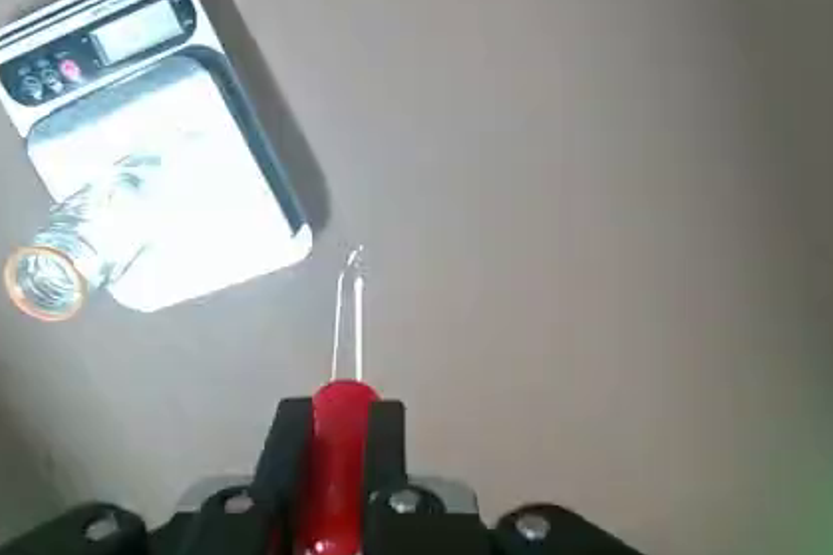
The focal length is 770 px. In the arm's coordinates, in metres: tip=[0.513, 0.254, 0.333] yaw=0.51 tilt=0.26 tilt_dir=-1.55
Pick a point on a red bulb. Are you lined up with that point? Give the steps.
Red bulb: pixel (334, 494)
Where the gripper would land: (440, 75)
Error right in the image ~ 0.003 m
Error up in the image ~ 0.010 m (measured parallel to the ground, though from here the point appears below the landing spot)
Image right, in the arm's axes = (cos(yaw), sin(yaw)) = (cos(0.51), sin(0.51)) = (0.873, 0.488)
Image up, in the arm's axes = (-sin(yaw), cos(yaw)) = (-0.488, 0.873)
Move = error right * image right + error up * image up = 0.003 * (0.873, 0.488) + 0.010 * (-0.488, 0.873) = (-0.002, 0.010) m
New position = tip + move = (0.513, 0.254) + (-0.002, 0.010) = (0.511, 0.264) m
Length of the move = sqrt((-0.002)**2 + 0.010**2) = 0.010 m
Lined up (within 0.02 m)? 0.010 < 0.02, so yes
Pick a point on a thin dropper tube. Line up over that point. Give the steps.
Thin dropper tube: pixel (346, 325)
Where the gripper would land: (440, 75)
Error right in the image ~ -0.061 m
Error up in the image ~ -0.177 m
Image right, in the arm's axes = (cos(yaw), sin(yaw)) = (cos(0.51), sin(0.51)) = (0.873, 0.488)
Image up, in the arm's axes = (-sin(yaw), cos(yaw)) = (-0.488, 0.873)
Move = error right * image right + error up * image up = -0.061 * (0.873, 0.488) + (-0.177) * (-0.488, 0.873) = (0.033, -0.184) m
New position = tip + move = (0.513, 0.254) + (0.033, -0.184) = (0.546, 0.070) m
Length of the move = sqrt(0.033**2 + (-0.184)**2) = 0.187 m
Lined up already (within 0.02 m)? 0.187 >= 0.02, so no
